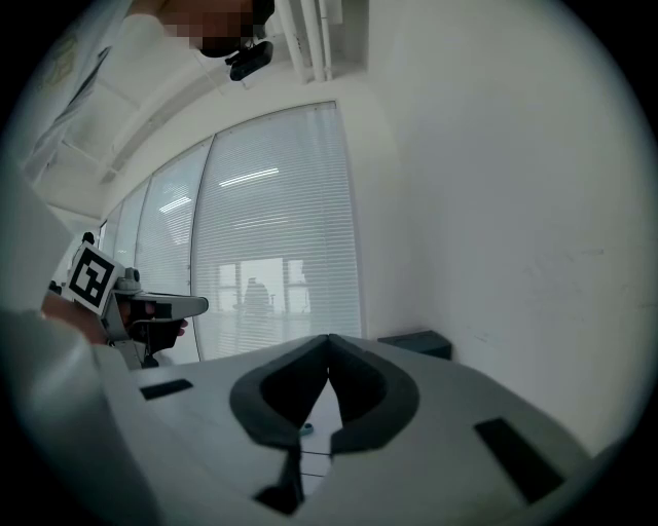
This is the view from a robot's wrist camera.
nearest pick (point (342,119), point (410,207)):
Point (410,207)
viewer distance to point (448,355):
40.0 centimetres
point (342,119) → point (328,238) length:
81.5 centimetres
